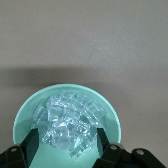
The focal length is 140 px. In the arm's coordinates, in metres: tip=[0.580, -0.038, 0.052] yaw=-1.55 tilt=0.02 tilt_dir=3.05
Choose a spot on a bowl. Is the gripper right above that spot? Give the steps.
Bowl: pixel (23, 112)
Where the gripper would land: (68, 122)
Error right in the image ~ -0.055 m
Error up in the image ~ 0.025 m
Image right, in the arm's axes = (cos(yaw), sin(yaw)) = (cos(-1.55), sin(-1.55)) = (0.021, -1.000)
Image up, in the arm's axes = (-sin(yaw), cos(yaw)) = (1.000, 0.021)
Move = error right * image right + error up * image up = -0.055 * (0.021, -1.000) + 0.025 * (1.000, 0.021) = (0.024, 0.056) m
Target = tip + move = (0.580, -0.038) + (0.024, 0.056) = (0.604, 0.018) m
Distance to move = sqrt(0.024**2 + 0.056**2) = 0.061 m
Lined up (within 0.02 m)? 0.061 >= 0.02, so no
